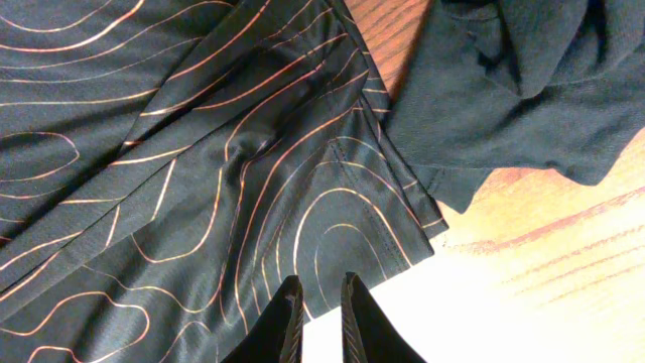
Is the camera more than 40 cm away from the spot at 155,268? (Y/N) N
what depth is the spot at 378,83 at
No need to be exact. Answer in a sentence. The distance from the camera to the spot at 378,83 comes out to 14 cm.
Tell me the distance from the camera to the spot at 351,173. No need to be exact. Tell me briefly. The spot at 351,173 is at a depth of 15 cm.
